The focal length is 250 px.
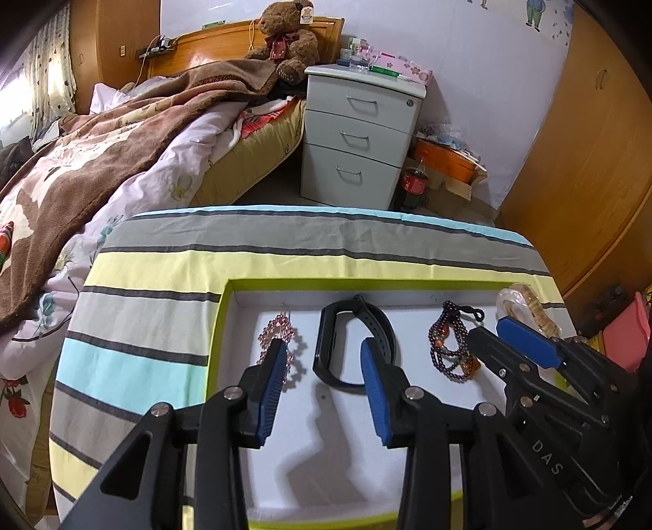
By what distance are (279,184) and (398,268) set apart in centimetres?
95.5

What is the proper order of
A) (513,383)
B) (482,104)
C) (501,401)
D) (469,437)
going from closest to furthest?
(469,437) < (513,383) < (501,401) < (482,104)

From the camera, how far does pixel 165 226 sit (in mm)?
224

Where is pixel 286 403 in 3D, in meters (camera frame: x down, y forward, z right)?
(0.077, 0.143, -0.023)

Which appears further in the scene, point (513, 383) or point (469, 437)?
point (513, 383)

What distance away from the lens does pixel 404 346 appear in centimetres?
17.4

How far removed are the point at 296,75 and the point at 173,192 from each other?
25.04 inches

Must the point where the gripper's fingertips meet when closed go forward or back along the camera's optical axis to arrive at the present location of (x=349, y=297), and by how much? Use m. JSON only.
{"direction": "forward", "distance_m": 0.047}

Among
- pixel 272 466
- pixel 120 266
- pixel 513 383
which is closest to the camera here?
pixel 513 383

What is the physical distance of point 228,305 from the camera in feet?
0.51

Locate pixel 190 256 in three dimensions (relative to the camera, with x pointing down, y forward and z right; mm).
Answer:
(-22, 203, -118)

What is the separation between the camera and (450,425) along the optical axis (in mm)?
65

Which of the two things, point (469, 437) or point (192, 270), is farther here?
point (192, 270)

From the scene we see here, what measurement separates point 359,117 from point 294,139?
24.3 centimetres

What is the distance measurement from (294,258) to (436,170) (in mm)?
992

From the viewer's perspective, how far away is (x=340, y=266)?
21.3cm

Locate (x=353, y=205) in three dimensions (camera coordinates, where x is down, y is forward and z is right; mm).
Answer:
(-313, 1003, 127)

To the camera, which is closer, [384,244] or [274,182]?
[384,244]

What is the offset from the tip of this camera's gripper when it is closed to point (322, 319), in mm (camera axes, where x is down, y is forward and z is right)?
(-9, 32, 0)

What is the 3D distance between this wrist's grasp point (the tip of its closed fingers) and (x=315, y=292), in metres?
0.05

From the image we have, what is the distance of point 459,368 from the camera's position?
16.7cm

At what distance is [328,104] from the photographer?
69.4cm

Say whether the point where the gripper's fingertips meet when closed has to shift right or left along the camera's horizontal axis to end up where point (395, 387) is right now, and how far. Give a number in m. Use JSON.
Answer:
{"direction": "right", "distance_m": 0.027}

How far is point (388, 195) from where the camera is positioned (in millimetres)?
911

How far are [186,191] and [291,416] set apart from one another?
1.557 feet

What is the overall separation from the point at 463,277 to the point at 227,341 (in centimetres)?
22.1

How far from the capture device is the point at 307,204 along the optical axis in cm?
103.3
